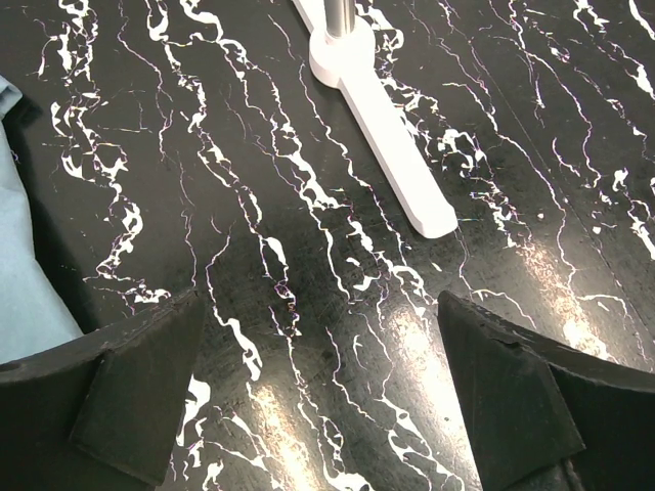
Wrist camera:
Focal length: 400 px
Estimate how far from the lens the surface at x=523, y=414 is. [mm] 88
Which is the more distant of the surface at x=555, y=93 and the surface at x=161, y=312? surface at x=555, y=93
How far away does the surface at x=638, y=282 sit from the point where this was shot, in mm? 330
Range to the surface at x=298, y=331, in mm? 321
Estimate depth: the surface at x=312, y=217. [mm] 339
